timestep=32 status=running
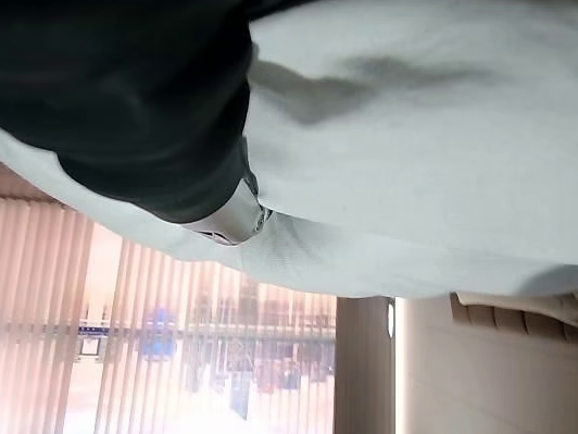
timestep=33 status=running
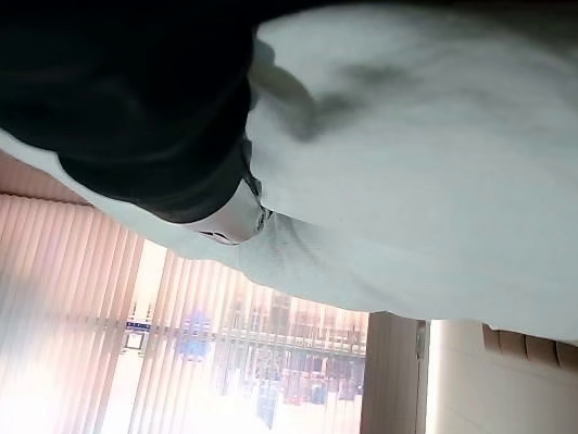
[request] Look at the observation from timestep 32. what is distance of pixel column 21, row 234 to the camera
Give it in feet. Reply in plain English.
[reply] The z-distance from the camera to pixel column 21, row 234 is 5.3 feet.
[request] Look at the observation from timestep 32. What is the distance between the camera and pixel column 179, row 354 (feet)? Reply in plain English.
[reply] Pixel column 179, row 354 sits 5.6 feet from the camera.
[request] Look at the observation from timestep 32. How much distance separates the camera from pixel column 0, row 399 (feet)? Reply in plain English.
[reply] Pixel column 0, row 399 appears at a camera distance of 4.9 feet.
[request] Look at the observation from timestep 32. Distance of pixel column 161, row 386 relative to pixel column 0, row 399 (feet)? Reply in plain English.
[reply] The distance from pixel column 0, row 399 to pixel column 161, row 386 is 2.4 feet.
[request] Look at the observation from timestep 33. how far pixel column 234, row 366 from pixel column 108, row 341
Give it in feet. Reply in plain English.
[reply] Taking depth into account, pixel column 234, row 366 and pixel column 108, row 341 are 2.3 feet apart.
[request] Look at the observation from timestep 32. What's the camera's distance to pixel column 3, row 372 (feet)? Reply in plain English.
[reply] Measured from the camera, pixel column 3, row 372 is 5.0 feet away.
